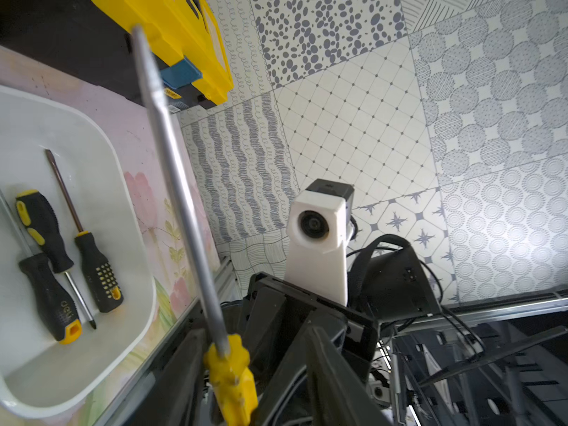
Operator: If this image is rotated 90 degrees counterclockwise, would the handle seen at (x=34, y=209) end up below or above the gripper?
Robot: Below.
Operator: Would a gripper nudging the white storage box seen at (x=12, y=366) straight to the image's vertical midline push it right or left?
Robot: Right.
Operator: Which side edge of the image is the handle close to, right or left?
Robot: Left.
